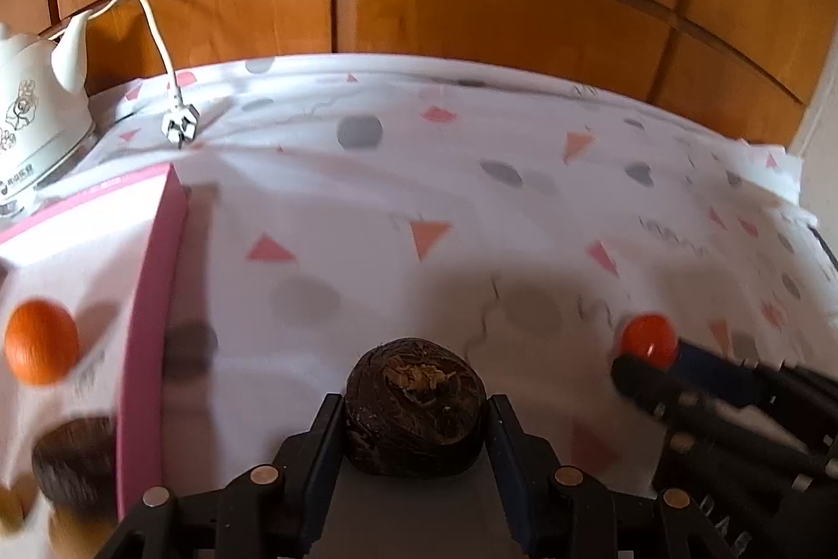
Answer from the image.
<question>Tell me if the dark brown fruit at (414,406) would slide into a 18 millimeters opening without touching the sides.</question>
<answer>no</answer>
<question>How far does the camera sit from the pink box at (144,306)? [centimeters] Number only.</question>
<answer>11.4</answer>
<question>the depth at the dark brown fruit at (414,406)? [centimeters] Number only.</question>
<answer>10.1</answer>
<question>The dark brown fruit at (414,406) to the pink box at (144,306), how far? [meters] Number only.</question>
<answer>0.105</answer>
